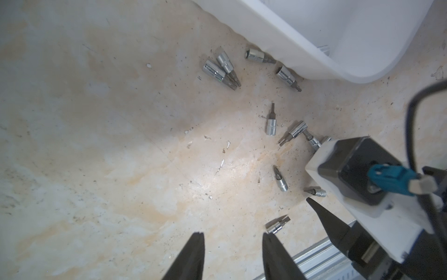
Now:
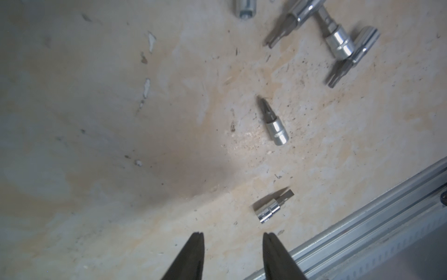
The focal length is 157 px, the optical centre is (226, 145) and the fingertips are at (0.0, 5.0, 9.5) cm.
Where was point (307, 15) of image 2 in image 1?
[297, 134]
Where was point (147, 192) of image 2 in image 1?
[211, 213]
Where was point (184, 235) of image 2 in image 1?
[224, 241]
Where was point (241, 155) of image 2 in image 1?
[261, 195]
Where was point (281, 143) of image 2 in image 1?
[284, 190]
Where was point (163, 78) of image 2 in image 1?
[230, 158]
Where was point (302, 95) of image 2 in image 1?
[295, 165]
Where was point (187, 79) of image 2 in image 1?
[240, 158]
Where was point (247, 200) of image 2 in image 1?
[262, 221]
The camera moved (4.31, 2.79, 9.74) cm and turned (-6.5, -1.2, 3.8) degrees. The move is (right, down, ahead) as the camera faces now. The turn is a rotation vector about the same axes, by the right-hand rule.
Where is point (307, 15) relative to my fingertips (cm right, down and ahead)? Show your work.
In image 1: (297, 134)
Lens distortion: small
With the camera's turn undone = (297, 134) rotated by (6.5, 1.2, -3.8) degrees = (301, 111)
Parallax in y = 111 - 15 = 96 px
Pixels from centre = 111 - 145 = -34 px
Depth = (focal length · move down - pixels from centre · move ahead) / parallax = (157 · 2.79 - (-34) · 9.74) / 96 = (438.03 - (-331.16)) / 96 = 769.19 / 96 = 8.0 cm
Right of the camera ≈ 4.1 cm
Down from the camera ≈ -6.2 cm
From the fingertips = (right, down, depth) - fingertips = (4.1, -6.2, 8.0) - (0.0, 5.0, 9.5) = (4.1, -11.2, -1.5) cm
Would closing now pinch that exact spot? no
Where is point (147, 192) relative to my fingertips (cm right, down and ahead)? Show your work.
In image 1: (211, 213)
Lens distortion: small
With the camera's turn undone = (211, 213) rotated by (6.5, 1.2, -3.8) degrees = (219, 193)
Parallax in x = 219 - 147 = 72 px
Pixels from centre = 219 - 226 = -7 px
Depth = (focal length · move right - pixels from centre · move ahead) / parallax = (157 · 4.31 - (-7) · 9.74) / 72 = (676.67 - (-68.18)) / 72 = 744.85 / 72 = 10.3 cm
Right of the camera ≈ -5.2 cm
Down from the camera ≈ 2.9 cm
From the fingertips = (right, down, depth) - fingertips = (-5.2, 2.9, 10.3) - (0.0, 5.0, 9.5) = (-5.2, -2.1, 0.8) cm
Would closing now pinch that exact spot? no
